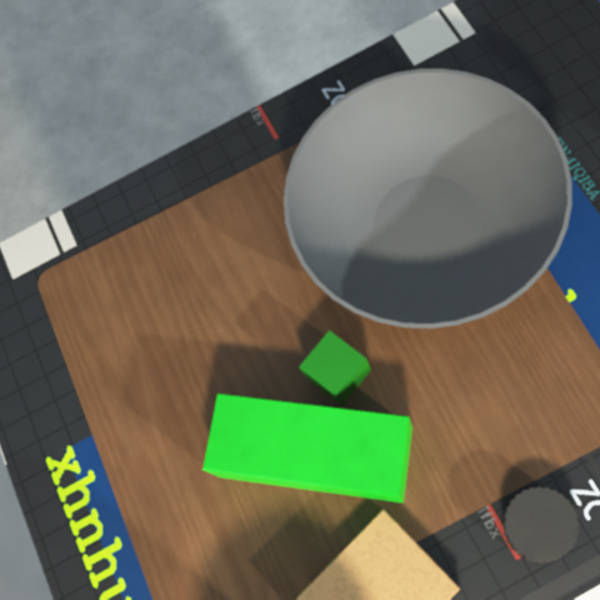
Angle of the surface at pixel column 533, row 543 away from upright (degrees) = 90
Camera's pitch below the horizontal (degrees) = 68
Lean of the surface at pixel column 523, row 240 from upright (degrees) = 48
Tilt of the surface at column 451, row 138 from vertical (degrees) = 50
